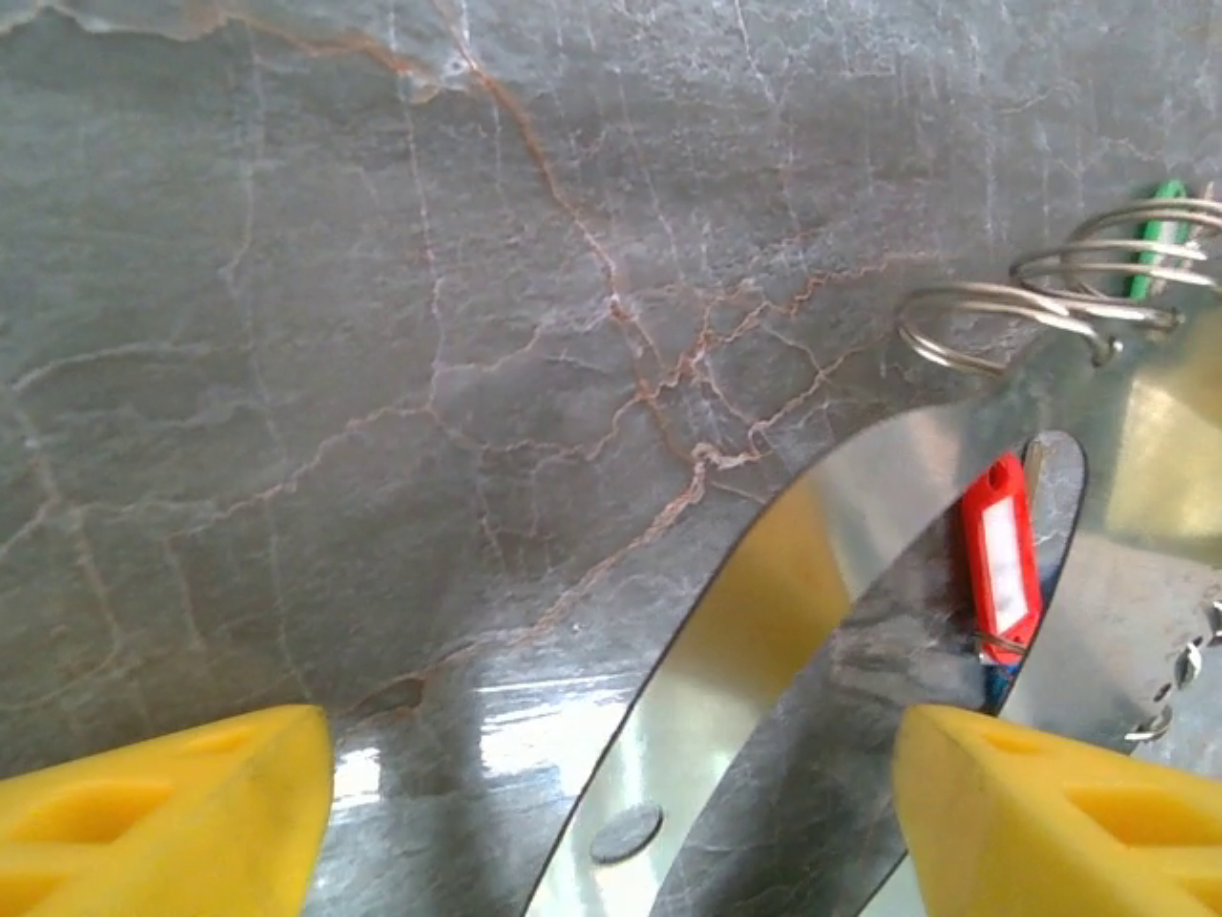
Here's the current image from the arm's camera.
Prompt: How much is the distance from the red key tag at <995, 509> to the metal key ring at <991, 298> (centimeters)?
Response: Around 4.4 cm.

